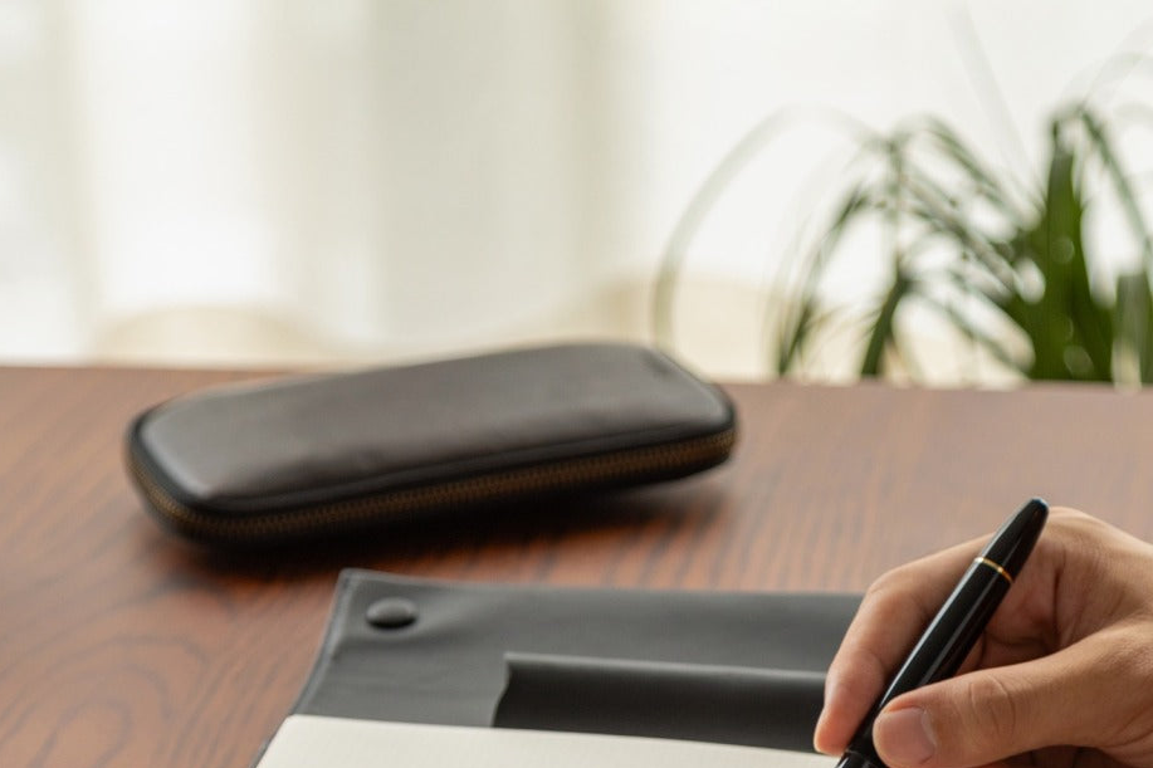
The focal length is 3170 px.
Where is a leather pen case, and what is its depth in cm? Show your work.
Position in the image: (419, 440)
Edge pixels: (135, 473), (728, 406)
Size in pixels = √((728 - 135)² + (473 - 406)²) = 597 px
Actual size ≈ 17.7 cm
Distance = focal length × actual size / size in pixels = 3170 × 17.7 / 597 = 94.0 cm
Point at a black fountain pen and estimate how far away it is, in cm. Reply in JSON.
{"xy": [922, 671], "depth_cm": 77.8}
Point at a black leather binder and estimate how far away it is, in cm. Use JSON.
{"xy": [529, 690], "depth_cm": 82.1}
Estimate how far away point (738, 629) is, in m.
0.863
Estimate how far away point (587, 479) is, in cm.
94.1
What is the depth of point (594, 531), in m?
0.945
